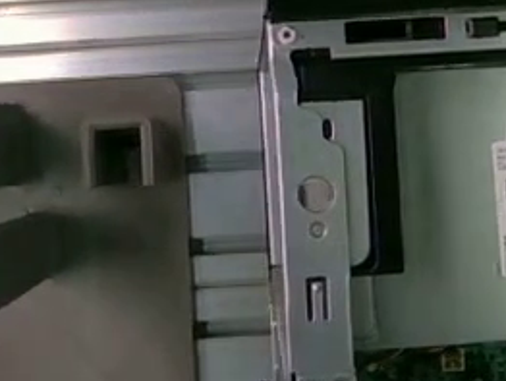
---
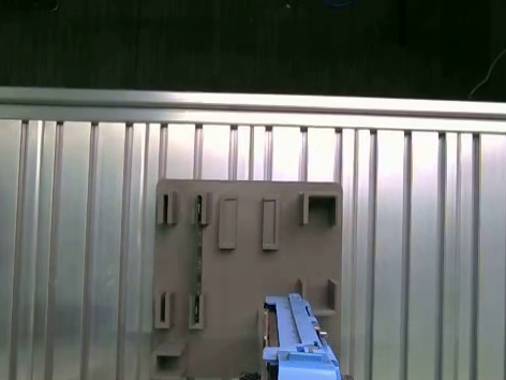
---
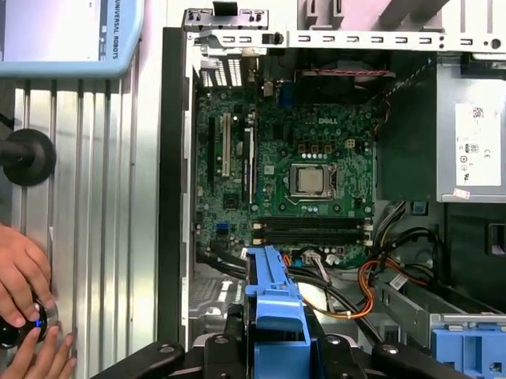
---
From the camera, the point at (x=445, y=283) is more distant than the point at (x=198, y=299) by 8.3cm.
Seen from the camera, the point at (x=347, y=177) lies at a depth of 43.7cm.
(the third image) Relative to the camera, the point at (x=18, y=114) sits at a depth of 45.7cm.
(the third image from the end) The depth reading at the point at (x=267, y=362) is 37.4cm.
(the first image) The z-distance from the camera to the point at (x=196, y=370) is 37.1cm.
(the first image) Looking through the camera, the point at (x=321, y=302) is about 19.8cm away.
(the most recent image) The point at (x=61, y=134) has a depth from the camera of 45.7cm.
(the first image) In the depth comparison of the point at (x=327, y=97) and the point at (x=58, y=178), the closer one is the point at (x=327, y=97).
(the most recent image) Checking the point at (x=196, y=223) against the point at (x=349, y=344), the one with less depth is the point at (x=349, y=344).
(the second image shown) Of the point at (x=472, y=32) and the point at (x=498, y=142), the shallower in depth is the point at (x=498, y=142).
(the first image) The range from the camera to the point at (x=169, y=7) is 36.4cm.
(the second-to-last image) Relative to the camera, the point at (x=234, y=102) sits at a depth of 48.5cm.
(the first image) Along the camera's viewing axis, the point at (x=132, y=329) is 36.8cm out.
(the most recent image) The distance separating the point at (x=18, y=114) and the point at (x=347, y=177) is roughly 48.1cm.
